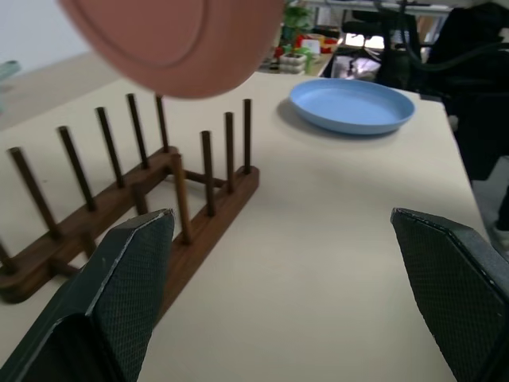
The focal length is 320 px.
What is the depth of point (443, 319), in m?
0.075
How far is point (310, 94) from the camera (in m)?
0.542
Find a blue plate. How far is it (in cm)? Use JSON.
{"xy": [351, 107], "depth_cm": 51.2}
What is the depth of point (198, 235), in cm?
25.0
